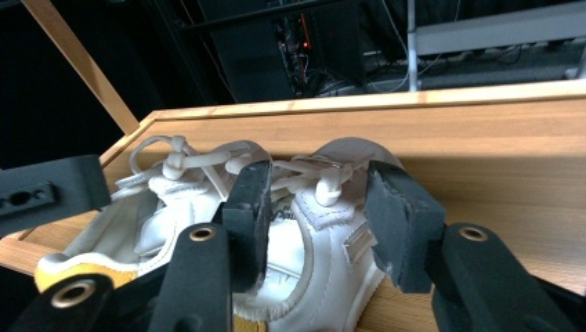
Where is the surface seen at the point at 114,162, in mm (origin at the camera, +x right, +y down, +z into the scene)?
(-192, -3, 322)

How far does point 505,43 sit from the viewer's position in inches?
58.66

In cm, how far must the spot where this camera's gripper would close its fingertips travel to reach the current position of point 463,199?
10.9

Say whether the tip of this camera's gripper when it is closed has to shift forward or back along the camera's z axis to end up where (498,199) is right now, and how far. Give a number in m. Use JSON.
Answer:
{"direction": "forward", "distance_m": 0.054}

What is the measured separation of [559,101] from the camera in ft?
0.69

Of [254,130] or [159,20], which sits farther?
[159,20]

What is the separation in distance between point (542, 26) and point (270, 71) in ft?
4.34

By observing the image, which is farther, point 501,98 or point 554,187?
point 501,98

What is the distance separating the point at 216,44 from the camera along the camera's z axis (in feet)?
4.81

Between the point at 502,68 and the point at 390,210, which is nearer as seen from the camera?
the point at 390,210

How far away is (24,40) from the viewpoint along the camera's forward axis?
2.996 ft

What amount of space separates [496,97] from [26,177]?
289mm

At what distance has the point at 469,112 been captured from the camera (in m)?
0.23

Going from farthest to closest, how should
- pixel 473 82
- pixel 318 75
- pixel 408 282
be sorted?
pixel 318 75 > pixel 473 82 > pixel 408 282

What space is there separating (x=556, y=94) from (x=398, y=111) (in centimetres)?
10.7

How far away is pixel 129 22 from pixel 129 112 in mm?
1152

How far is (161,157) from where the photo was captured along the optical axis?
0.31 m

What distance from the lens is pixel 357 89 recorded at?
1889 mm

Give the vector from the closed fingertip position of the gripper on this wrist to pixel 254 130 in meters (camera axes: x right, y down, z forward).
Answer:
(-0.046, -0.041, 0.185)

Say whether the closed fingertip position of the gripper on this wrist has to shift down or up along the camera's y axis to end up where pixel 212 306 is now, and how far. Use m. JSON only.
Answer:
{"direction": "down", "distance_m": 0.017}

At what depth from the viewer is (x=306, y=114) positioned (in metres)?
0.29

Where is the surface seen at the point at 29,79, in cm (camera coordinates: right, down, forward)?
(-83.1, -27.2, 94.4)

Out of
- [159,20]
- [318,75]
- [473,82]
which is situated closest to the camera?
[159,20]

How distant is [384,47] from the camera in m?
1.93

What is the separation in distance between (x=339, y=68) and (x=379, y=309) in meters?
1.97

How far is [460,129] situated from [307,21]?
1.93m

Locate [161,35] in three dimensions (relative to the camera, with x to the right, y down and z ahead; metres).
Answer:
(-0.587, -0.581, 1.332)
